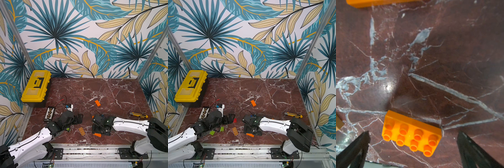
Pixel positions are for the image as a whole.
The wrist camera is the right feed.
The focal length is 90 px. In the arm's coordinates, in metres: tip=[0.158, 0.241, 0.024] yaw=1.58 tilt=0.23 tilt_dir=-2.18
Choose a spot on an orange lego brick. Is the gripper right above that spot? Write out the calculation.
Orange lego brick: at (411, 133)
Going straight down, the gripper lands at: (414, 130)
Error right in the picture ~ -0.004 m
Error up in the picture ~ -0.006 m
Picture right, in the arm's axes = (cos(yaw), sin(yaw)) = (cos(1.58), sin(1.58)) = (-0.009, 1.000)
Picture up, in the arm's axes = (-sin(yaw), cos(yaw)) = (-1.000, -0.009)
Move = error right * picture right + error up * picture up = -0.004 * (-0.009, 1.000) + (-0.006) * (-1.000, -0.009) = (0.006, -0.004) m
Goal = tip + move = (0.158, 0.241) + (0.006, -0.004) = (0.164, 0.237) m
Length of the move = sqrt(0.006**2 + (-0.004)**2) = 0.007 m
Lined up (within 0.02 m)? 0.007 < 0.02, so yes
